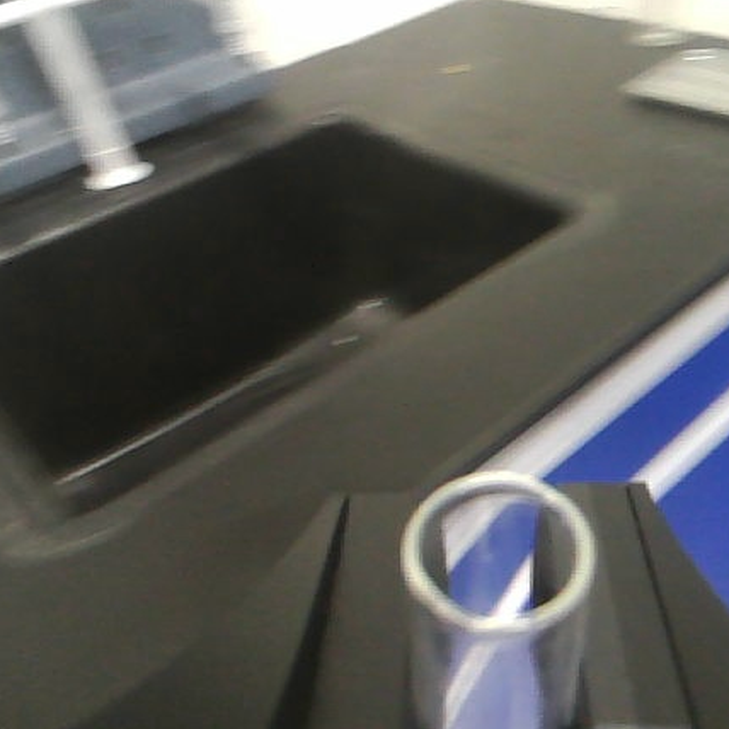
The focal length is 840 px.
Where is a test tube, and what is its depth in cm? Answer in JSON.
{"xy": [493, 665], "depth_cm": 8.9}
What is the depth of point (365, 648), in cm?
8.8
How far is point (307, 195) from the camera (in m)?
0.93
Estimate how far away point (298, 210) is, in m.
0.93
